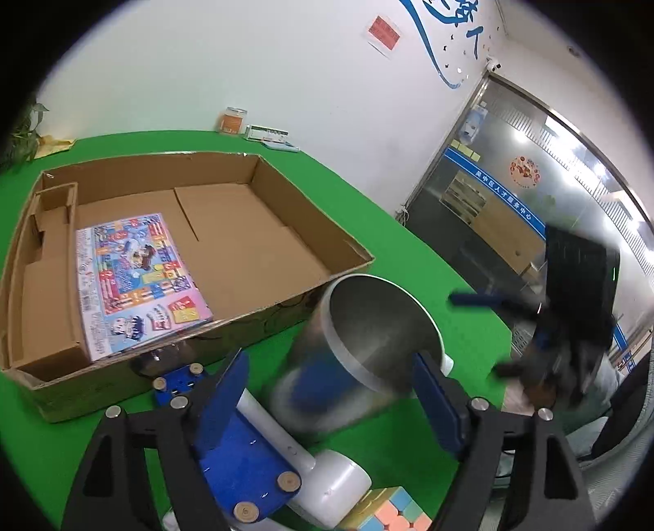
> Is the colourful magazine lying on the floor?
No, it's in the box.
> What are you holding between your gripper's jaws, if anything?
Nothing, it seems
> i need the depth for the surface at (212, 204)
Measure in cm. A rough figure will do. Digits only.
37
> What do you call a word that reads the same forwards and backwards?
A palindrome
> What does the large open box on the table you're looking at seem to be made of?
It seems to be made of brown cardboard.
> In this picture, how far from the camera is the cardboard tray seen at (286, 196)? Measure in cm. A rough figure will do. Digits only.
41
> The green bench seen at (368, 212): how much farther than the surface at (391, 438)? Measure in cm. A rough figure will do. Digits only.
43
